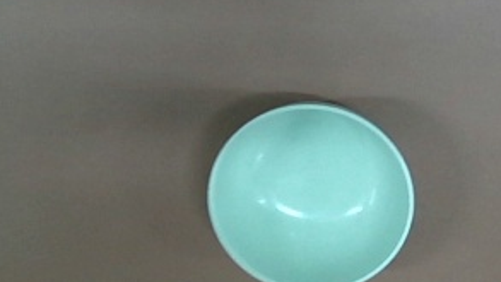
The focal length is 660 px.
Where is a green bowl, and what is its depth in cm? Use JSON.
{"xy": [312, 200], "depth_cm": 47.7}
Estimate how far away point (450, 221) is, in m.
0.487
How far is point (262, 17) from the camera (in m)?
0.456
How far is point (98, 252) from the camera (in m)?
0.508
